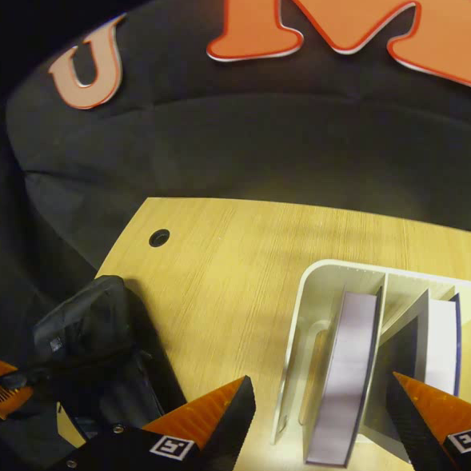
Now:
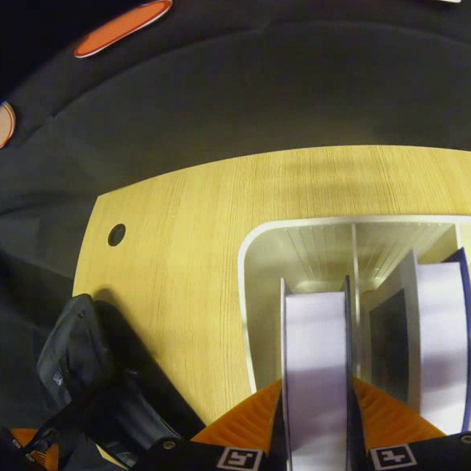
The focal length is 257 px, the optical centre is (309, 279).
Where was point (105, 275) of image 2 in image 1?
[137, 269]
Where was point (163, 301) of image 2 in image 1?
[190, 307]
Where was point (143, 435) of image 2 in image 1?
[127, 420]
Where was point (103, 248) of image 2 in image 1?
[142, 245]
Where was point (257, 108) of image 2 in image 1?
[323, 168]
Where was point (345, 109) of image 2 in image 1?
[389, 184]
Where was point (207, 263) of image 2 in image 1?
[241, 285]
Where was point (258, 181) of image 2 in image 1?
[301, 228]
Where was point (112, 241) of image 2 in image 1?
[153, 242]
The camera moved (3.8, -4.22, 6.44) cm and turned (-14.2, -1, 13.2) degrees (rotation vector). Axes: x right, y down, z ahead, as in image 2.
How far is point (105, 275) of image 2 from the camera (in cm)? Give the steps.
In image 1: (137, 269)
Lens distortion: too large to triangulate
Estimated depth ≈ 38.9 cm
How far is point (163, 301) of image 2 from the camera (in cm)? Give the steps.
In image 1: (190, 307)
Lens distortion: too large to triangulate
Estimated depth ≈ 36.4 cm
